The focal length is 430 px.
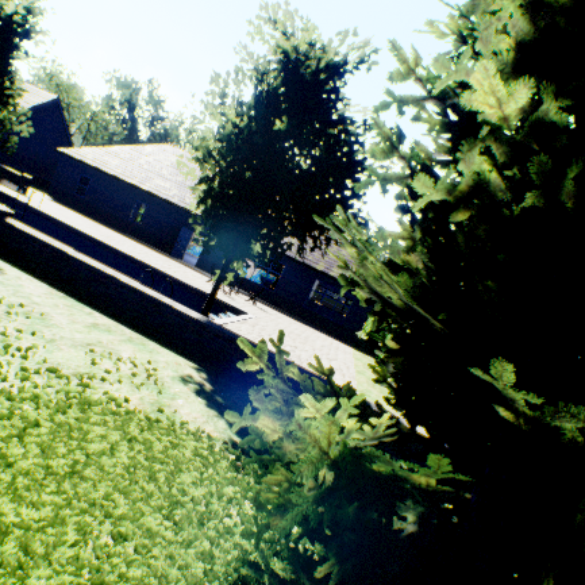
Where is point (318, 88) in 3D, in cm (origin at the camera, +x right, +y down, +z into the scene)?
(49, -436, 964)

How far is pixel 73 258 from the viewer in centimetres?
961

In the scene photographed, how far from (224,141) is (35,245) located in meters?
5.11

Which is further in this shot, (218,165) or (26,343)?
(218,165)

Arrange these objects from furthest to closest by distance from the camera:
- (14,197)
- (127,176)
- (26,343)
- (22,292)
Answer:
(127,176)
(14,197)
(22,292)
(26,343)

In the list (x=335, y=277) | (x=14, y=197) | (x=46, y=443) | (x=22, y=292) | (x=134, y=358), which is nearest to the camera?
(x=46, y=443)

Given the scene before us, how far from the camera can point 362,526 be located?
9.00 ft

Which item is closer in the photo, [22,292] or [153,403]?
[153,403]

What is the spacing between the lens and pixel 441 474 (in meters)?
2.34

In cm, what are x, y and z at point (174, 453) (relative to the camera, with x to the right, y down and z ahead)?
(-139, 190, 487)

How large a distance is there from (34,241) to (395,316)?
948cm

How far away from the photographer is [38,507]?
10.1 feet

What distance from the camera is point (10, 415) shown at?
4.01 m

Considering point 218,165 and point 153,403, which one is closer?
point 153,403

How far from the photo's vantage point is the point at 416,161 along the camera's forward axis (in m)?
3.86

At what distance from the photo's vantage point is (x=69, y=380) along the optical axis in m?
5.33

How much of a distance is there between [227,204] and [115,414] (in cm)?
570

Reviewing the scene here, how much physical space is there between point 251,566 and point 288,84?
9.12 meters

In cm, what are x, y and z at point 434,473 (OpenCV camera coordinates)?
(75, 97, 235)

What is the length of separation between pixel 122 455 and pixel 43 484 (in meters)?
0.96

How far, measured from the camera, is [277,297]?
1154 inches

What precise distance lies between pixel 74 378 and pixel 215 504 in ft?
8.93

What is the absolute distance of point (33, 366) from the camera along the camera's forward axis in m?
5.31
